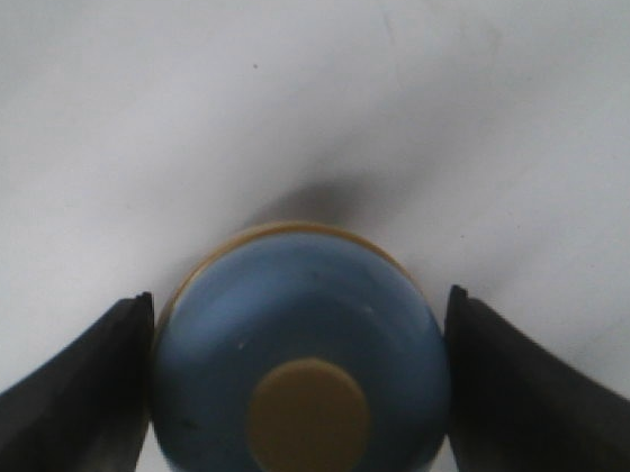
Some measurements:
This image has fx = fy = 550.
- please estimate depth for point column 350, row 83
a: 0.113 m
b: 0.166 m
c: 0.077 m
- b
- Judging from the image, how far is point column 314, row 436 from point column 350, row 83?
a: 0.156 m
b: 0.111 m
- b
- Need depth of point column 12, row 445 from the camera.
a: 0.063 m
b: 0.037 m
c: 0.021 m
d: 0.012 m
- a
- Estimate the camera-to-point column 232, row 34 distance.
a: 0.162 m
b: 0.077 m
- a
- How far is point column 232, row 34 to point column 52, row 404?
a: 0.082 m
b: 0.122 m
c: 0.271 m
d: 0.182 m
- b
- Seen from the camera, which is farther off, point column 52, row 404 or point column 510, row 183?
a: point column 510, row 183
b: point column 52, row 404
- a
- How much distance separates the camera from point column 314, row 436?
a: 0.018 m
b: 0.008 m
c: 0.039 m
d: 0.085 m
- d
